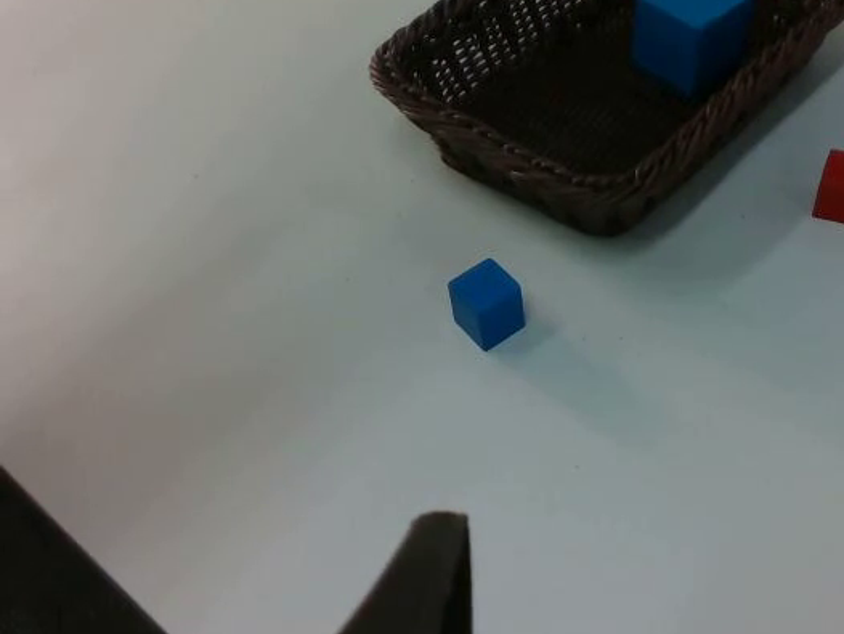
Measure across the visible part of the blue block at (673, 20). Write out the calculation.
Physical size ≈ 7.8 cm
Endpoints: (635, 0), (743, 56)
Apparent size = sqrt((743 - 635)^2 + (56 - 0)^2) = 122 px
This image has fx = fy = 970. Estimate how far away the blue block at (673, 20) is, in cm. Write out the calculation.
Depth = focal length * physical size / apparent size = 970 * 7.8 / 122 = 62.0 cm
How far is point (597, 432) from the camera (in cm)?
46.7
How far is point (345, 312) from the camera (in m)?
0.528
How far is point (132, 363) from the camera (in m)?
0.513
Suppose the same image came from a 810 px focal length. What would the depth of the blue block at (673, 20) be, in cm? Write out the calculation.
Depth = focal length * physical size / apparent size = 810 * 7.8 / 122 = 51.8 cm
